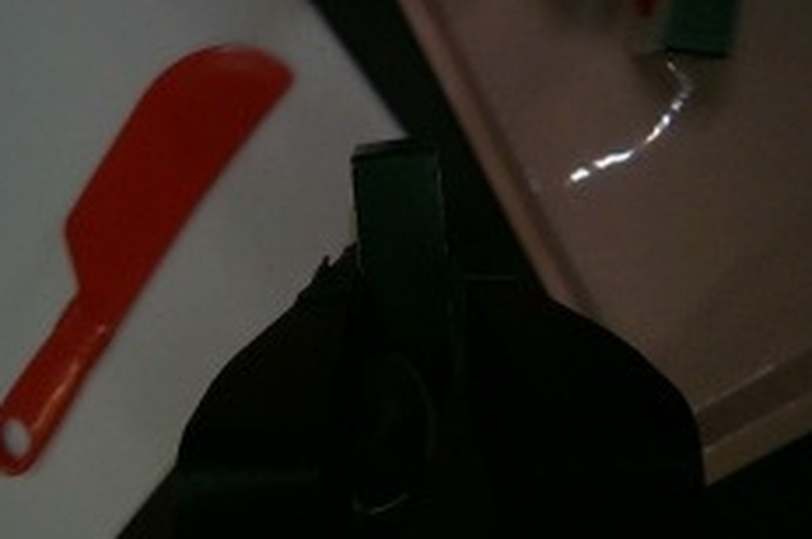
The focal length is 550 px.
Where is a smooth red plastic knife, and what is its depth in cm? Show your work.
Position in the image: (145, 225)
Endpoints: (68, 217), (152, 274)
Size in pixels = √((152 - 68)² + (274 - 217)²) = 102 px
Actual size ≈ 4.0 cm
Distance from the camera = focal length · actual size / size in pixels = 550 · 4.0 / 102 = 21.6 cm
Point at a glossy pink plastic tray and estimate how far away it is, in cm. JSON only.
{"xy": [540, 92], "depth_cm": 20.6}
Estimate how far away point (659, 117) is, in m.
0.204
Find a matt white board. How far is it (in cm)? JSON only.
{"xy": [68, 5], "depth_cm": 21.6}
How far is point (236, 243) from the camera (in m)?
0.226
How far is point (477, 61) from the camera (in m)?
0.206
